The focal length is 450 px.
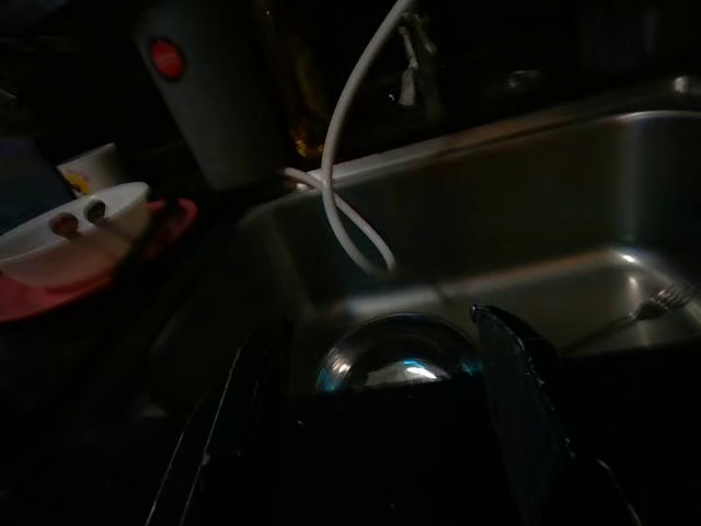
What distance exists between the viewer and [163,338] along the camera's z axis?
341 millimetres

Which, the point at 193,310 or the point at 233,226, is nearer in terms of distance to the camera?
the point at 193,310

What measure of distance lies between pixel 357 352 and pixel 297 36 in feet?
1.135

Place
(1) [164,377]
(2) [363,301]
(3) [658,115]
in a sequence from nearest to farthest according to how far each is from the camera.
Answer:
1. (1) [164,377]
2. (3) [658,115]
3. (2) [363,301]

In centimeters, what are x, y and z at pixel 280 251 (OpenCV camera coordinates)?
(-8.2, -0.2, 53.0)

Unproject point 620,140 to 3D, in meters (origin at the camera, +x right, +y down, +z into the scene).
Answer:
(0.266, -0.110, 0.436)

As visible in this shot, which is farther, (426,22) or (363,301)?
(363,301)

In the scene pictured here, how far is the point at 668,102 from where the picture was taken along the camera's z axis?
0.418 metres

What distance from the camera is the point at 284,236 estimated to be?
1.737 ft

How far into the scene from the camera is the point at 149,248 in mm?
364

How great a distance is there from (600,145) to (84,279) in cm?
49.7

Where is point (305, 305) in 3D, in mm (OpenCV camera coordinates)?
(-56, 64, 556)

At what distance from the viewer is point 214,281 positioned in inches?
16.87

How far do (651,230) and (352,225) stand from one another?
0.309 meters

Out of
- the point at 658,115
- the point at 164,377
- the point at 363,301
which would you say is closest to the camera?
the point at 164,377

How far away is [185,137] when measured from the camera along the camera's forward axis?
1.695ft

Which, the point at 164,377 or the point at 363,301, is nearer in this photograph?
the point at 164,377

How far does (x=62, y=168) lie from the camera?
587 mm

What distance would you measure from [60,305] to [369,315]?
1.045 feet

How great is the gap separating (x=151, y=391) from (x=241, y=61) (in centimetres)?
33.7

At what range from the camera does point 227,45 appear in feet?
1.492

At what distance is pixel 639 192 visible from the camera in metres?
0.443

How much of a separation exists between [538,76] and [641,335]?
0.292 meters
